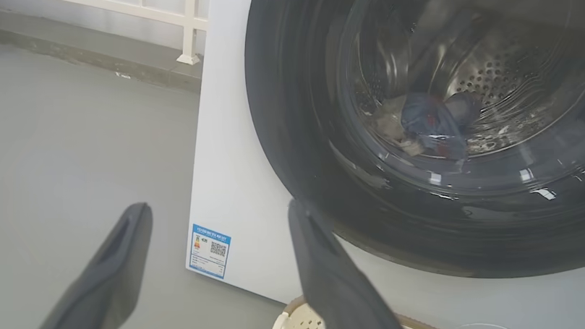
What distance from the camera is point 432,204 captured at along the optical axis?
43.2cm

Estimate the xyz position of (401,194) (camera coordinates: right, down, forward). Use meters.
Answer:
(0.123, 0.035, 0.429)

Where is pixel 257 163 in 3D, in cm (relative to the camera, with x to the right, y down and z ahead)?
(-4.5, 0.0, 45.5)

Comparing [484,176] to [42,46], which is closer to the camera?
[484,176]

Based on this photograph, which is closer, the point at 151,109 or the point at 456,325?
the point at 456,325

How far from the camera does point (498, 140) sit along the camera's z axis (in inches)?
18.12

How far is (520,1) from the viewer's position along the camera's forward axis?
0.37 meters

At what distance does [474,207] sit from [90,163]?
0.77 meters

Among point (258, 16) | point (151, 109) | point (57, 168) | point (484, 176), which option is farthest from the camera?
point (151, 109)

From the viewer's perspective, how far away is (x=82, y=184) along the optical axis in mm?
718

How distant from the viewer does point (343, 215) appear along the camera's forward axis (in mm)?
437

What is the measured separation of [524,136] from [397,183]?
15.6 centimetres

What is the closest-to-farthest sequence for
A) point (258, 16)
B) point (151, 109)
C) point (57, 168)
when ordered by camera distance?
point (258, 16) < point (57, 168) < point (151, 109)

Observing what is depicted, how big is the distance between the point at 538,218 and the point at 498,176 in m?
0.06

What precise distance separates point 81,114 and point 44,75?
0.31 meters

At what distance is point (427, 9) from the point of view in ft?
1.26

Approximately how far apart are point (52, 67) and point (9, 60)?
209mm

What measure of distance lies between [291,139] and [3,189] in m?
0.66

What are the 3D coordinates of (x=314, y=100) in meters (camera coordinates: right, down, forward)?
(0.025, -0.071, 0.396)

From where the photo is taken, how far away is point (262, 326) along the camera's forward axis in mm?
567

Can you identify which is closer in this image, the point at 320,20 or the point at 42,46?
the point at 320,20

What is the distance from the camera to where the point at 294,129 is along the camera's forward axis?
0.40 metres

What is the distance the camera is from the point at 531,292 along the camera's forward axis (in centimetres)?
49.2
